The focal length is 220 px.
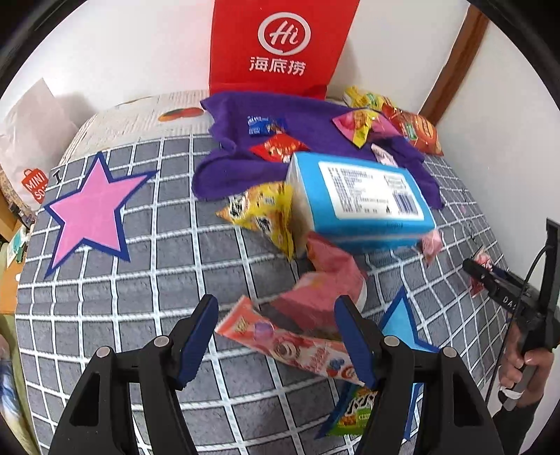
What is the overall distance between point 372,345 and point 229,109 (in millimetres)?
323

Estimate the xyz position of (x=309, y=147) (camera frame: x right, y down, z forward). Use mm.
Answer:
(48, -139, 287)

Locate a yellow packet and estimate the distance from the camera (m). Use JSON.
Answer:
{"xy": [263, 214], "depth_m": 0.170}

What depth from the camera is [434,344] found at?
173 mm

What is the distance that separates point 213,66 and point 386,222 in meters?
0.342

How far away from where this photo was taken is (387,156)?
295 millimetres

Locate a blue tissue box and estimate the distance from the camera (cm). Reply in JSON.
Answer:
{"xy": [361, 200], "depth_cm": 17.6}

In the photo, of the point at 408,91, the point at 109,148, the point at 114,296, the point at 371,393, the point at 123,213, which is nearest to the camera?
the point at 371,393

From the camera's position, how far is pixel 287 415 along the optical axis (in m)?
0.127

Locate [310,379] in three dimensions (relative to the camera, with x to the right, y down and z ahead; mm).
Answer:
(27, 109, 145)

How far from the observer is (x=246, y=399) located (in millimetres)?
130

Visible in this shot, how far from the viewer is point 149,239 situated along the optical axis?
18.2cm

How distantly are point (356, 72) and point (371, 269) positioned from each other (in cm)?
51.1

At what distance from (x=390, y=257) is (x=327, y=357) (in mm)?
145

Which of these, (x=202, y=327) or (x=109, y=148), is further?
(x=109, y=148)

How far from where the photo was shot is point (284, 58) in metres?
0.258

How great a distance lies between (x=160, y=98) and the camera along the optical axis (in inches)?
12.69

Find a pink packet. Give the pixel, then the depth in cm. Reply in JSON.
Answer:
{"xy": [326, 280], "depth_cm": 14.7}

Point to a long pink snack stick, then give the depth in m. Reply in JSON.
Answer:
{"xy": [291, 343], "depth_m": 0.136}

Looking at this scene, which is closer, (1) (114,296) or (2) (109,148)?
(1) (114,296)

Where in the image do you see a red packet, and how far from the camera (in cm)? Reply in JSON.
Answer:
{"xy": [278, 149], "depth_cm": 24.3}

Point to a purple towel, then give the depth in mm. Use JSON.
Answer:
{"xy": [315, 144], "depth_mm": 296}

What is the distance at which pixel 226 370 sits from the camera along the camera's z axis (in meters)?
0.140
